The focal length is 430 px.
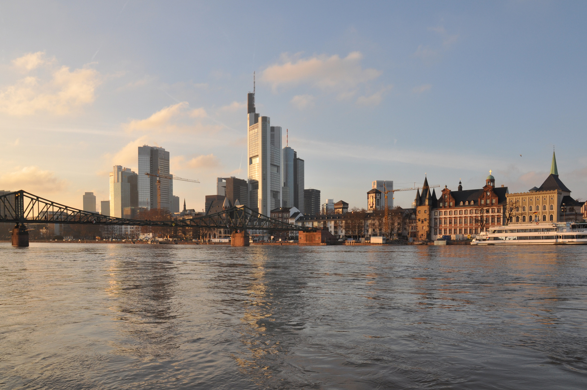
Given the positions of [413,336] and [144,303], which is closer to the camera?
[413,336]

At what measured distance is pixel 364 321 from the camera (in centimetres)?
1630

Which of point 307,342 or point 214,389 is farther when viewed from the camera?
point 307,342

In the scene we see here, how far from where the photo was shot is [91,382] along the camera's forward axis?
9508 mm

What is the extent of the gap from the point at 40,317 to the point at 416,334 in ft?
46.5

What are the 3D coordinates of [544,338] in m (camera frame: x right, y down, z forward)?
(7.80, 4.46, 13.48)

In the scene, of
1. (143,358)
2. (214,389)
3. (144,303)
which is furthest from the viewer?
(144,303)

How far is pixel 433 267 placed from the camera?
45500mm

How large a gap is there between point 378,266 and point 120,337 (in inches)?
1472

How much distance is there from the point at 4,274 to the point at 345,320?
3395 centimetres

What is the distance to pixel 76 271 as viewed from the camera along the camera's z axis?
41.9 m

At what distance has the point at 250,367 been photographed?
10.6m

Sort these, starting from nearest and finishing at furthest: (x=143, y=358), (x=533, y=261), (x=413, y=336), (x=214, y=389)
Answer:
1. (x=214, y=389)
2. (x=143, y=358)
3. (x=413, y=336)
4. (x=533, y=261)

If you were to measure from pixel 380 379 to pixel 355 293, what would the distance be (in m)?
14.7

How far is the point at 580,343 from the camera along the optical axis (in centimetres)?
1279

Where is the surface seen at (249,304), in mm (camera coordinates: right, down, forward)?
(-2053, 5127, 20344)

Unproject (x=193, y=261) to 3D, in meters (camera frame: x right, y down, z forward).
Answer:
(-14.02, 9.30, 61.06)

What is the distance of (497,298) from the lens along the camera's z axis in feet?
72.8

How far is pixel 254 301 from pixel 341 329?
745 centimetres

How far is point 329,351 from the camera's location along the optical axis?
11984 mm

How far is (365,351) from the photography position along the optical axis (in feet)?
39.5

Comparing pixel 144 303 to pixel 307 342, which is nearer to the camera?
pixel 307 342

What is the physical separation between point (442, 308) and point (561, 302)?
660cm
